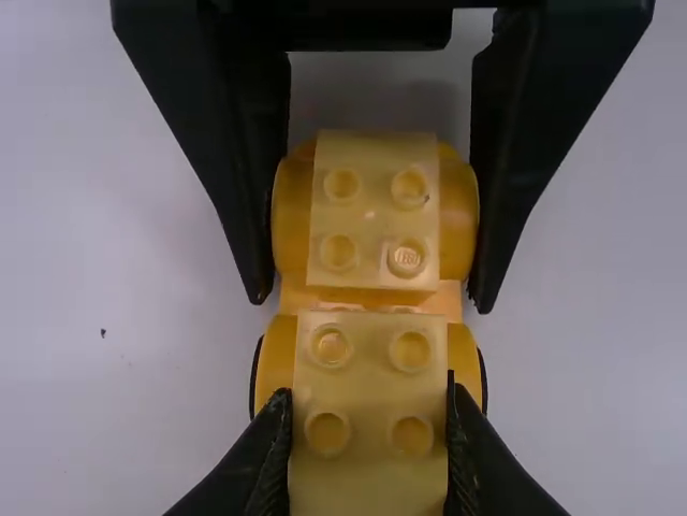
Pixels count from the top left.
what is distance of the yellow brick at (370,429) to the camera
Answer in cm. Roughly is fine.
7cm.
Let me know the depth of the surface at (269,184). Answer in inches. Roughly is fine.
4in.
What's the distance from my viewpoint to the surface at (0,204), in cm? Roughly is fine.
14cm.
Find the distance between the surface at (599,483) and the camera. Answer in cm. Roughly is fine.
13cm.
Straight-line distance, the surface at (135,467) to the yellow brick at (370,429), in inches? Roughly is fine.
4in.
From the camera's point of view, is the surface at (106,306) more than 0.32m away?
No.
